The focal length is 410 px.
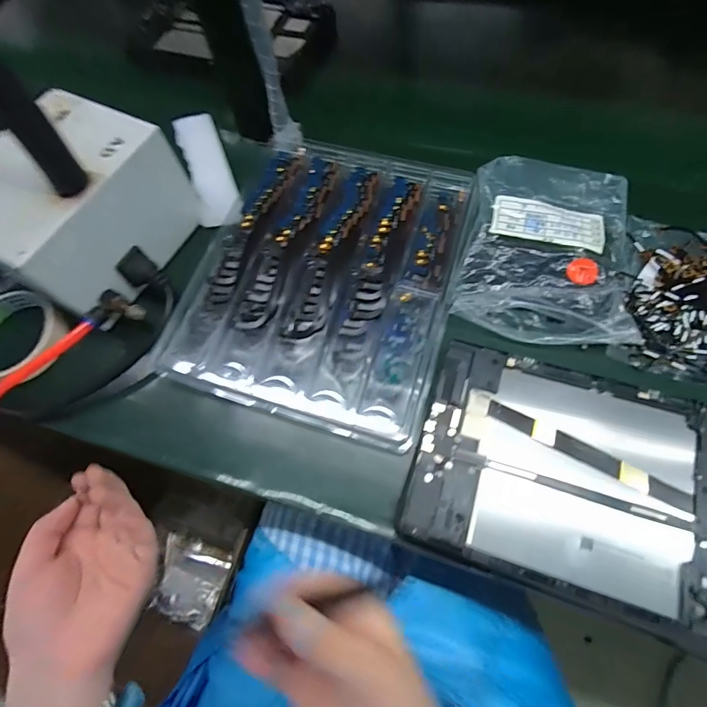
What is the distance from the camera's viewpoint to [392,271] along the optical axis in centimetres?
35.9

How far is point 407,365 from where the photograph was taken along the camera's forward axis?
33.2 cm

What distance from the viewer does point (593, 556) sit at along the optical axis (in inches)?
10.34

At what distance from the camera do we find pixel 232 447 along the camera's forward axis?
33.2cm

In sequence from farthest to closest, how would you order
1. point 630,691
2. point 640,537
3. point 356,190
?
point 630,691 → point 356,190 → point 640,537

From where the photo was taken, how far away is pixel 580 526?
269 mm

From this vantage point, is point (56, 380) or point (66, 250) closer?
point (66, 250)

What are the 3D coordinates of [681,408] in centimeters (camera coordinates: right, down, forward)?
(23.4, 3.9, 29.2)

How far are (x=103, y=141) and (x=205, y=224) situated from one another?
10.8cm

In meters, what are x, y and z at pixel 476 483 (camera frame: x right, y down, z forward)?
(0.085, 0.090, 0.283)

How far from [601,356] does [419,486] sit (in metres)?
0.19

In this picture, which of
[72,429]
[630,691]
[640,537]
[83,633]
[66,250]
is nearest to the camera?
[83,633]

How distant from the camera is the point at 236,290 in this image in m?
0.35

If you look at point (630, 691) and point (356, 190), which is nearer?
point (356, 190)

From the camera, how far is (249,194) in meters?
0.40

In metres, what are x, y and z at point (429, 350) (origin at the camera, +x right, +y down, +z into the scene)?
(0.063, -0.003, 0.339)

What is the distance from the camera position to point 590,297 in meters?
0.34

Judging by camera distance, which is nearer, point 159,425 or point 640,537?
point 640,537

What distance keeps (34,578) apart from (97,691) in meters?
0.08

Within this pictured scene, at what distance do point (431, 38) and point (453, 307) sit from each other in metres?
0.96

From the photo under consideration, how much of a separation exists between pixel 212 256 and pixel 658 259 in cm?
40.0

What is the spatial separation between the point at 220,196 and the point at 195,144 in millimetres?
71

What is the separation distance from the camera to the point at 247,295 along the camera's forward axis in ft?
1.15
